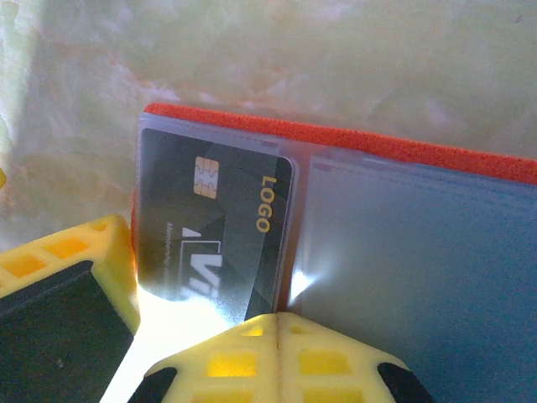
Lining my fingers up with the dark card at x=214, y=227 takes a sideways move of 2 cm left.
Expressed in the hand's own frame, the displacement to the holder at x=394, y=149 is 3 cm right, 5 cm up and 0 cm forward.
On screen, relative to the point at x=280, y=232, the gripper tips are lower.
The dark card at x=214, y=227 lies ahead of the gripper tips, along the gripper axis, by 2 cm.
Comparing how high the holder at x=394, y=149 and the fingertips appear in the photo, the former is higher.
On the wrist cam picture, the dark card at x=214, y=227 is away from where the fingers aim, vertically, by 2 cm up.
